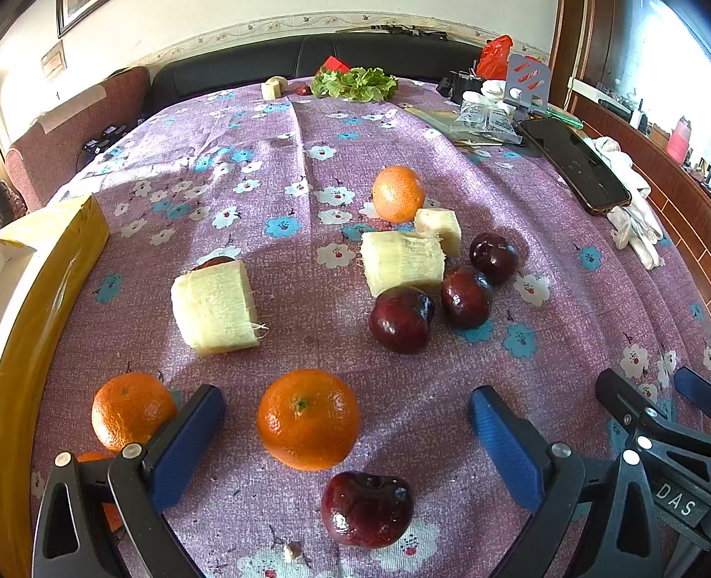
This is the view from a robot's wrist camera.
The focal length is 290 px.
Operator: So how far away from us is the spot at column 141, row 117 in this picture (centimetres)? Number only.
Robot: 103.4
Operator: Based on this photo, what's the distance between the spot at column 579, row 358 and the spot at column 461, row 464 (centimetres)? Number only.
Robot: 8.8
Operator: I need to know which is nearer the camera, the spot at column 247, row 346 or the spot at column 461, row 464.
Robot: spot at column 461, row 464
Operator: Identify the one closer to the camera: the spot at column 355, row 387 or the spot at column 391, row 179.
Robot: spot at column 355, row 387
